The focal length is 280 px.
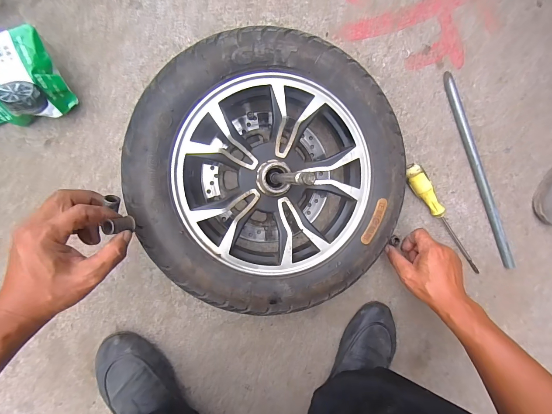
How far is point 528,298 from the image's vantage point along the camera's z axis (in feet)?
1.861

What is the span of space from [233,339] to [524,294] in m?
0.592

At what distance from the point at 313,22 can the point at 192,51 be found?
0.758ft

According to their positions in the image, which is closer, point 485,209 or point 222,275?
point 222,275

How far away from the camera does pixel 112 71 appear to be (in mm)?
417

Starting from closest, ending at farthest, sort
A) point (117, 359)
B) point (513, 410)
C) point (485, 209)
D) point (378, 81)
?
point (513, 410), point (117, 359), point (378, 81), point (485, 209)

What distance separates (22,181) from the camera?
424 mm

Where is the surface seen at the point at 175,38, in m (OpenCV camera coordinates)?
(-0.156, -0.261, 0.427)

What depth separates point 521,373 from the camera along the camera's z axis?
0.328 meters

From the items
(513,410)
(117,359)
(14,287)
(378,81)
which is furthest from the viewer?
(378,81)

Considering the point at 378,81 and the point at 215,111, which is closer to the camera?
the point at 215,111

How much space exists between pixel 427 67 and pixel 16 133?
2.212 ft

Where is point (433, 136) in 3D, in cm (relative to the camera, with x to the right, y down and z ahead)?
(29.0, -13.0, 50.8)

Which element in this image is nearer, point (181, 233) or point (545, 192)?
point (181, 233)

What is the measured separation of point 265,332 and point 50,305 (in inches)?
12.96

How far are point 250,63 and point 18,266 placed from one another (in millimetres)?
331

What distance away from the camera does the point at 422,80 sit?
49.2cm

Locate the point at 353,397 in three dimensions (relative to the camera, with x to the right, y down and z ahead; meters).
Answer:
(0.106, 0.261, 0.379)

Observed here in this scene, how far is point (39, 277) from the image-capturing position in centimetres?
26.0

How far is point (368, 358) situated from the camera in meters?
0.475

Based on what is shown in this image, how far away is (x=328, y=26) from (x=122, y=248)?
0.459 metres

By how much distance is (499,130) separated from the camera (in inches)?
20.56

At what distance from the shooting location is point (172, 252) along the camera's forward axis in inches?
13.97
